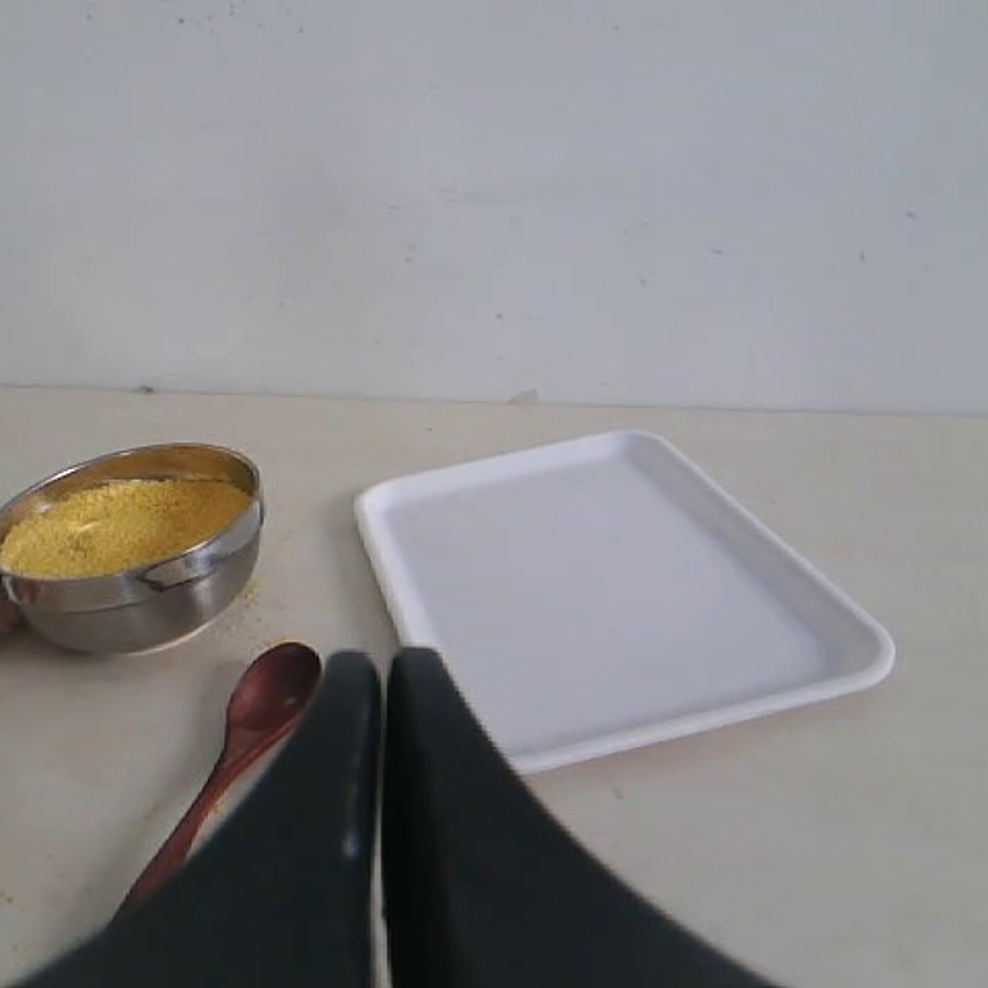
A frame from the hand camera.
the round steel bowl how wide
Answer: 124 mm.
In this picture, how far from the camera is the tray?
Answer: 492 mm.
